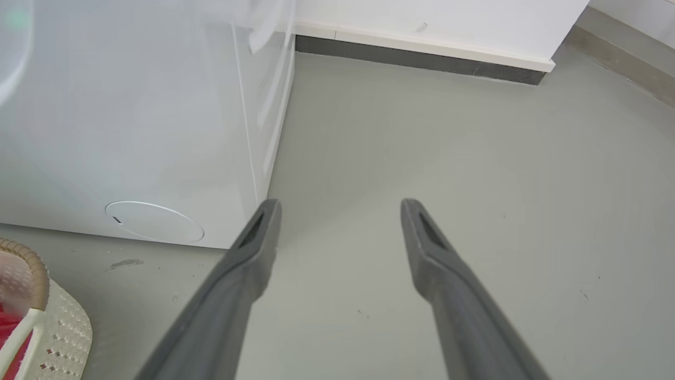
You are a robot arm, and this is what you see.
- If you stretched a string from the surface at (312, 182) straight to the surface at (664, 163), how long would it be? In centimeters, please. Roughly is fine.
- around 87 cm
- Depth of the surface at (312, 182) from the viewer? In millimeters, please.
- around 563 mm
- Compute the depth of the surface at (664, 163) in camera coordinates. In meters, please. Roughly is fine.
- around 0.72 m
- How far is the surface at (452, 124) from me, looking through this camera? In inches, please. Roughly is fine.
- around 28 in
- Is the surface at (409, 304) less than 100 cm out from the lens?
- yes
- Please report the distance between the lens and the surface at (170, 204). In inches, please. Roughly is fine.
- around 13 in
